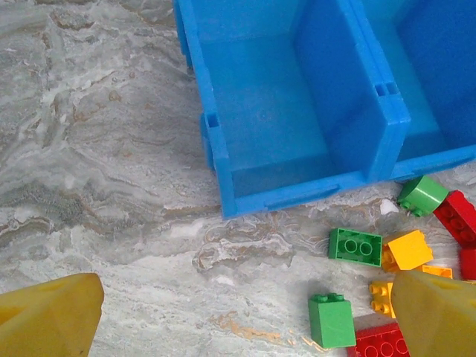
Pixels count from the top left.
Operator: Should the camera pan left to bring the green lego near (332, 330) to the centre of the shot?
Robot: No
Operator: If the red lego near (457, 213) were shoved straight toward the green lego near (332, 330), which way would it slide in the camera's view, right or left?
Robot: Left
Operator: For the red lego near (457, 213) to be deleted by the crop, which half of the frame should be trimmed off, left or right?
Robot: Right
